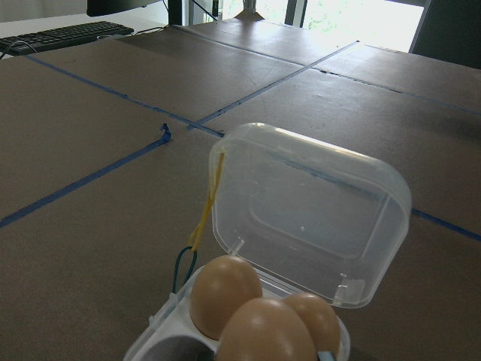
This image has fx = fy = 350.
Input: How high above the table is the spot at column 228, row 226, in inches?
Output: 2.6 in.
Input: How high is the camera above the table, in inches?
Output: 8.6 in.
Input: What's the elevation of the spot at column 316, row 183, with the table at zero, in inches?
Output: 4.6 in.
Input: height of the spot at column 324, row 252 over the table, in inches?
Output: 2.5 in.
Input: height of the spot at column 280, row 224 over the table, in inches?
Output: 3.0 in.
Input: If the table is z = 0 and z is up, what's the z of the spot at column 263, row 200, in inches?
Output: 3.7 in.
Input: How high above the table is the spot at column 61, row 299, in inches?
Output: 0.0 in.
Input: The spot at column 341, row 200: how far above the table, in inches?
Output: 4.3 in.
